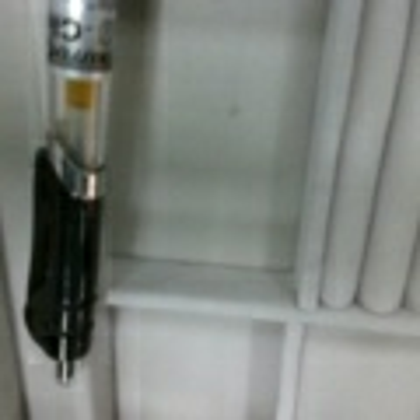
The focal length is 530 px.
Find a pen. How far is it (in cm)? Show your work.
Pixel: (68, 201)
Edges: (37, 188), (104, 193)
Size in pixels = √((104 − 37)² + (193 − 188)²) = 67 px
Physical size ≈ 1.4 cm
Depth = focal length × physical size ÷ size in pixels = 530 × 1.4 ÷ 67 = 11.1 cm
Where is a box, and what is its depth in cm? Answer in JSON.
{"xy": [218, 292], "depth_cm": 13.1}
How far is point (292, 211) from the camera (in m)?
0.13
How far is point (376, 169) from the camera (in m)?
0.11
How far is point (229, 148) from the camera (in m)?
0.13
